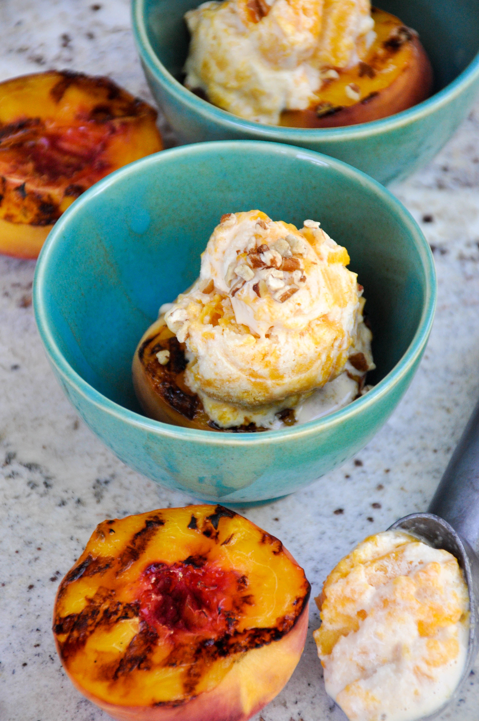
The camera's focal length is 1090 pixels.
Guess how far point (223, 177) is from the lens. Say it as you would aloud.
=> thirty-seven centimetres
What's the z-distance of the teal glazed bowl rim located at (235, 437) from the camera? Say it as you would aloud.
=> thirty centimetres
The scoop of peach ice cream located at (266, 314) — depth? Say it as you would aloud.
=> thirty-two centimetres
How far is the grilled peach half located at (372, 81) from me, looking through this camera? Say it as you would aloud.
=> thirty-eight centimetres
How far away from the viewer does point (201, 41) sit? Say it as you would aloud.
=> thirty-nine centimetres
